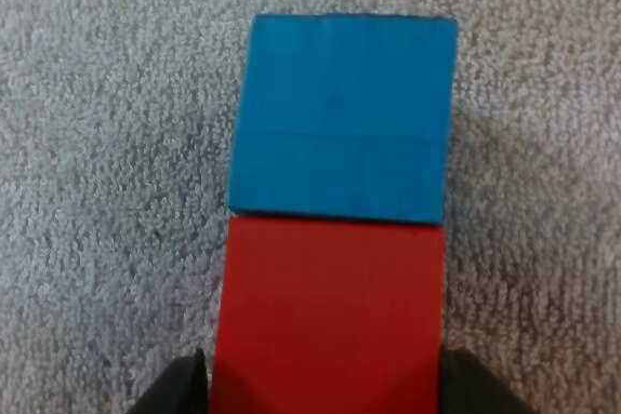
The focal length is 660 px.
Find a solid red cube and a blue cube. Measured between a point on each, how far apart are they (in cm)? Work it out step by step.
Solid red cube: pixel (326, 355), depth ≈ 11.5 cm
Blue cube: pixel (341, 136), depth ≈ 12.1 cm
Offset across the image ≈ 3.9 cm
Depth offset = 12.1 − 11.5 = 0.6 cm
Straight-line distance = √(offset across the image² + depth offset²) = √(3.9² + 0.6²) = 3.9 cm
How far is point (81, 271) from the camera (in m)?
0.168
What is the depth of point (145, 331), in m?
0.162
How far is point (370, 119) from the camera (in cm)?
12.1
